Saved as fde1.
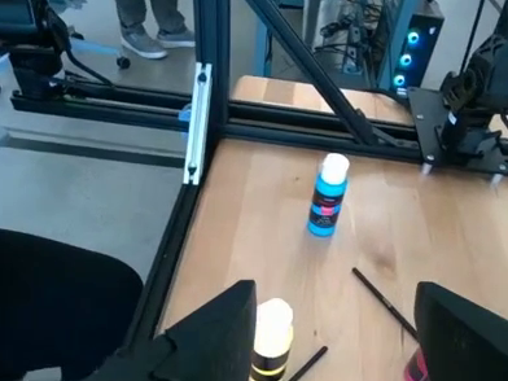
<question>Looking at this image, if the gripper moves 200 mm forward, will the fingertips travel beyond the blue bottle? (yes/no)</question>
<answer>No</answer>
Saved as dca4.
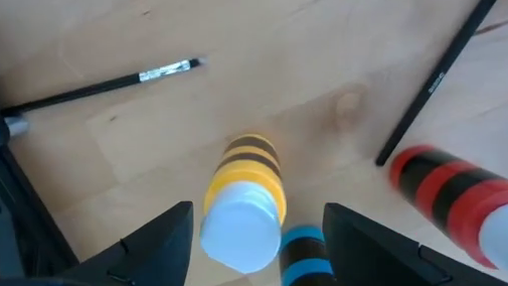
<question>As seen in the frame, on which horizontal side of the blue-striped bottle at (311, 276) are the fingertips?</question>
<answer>Left</answer>
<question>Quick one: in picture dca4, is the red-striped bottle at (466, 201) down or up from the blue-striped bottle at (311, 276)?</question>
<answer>Up</answer>
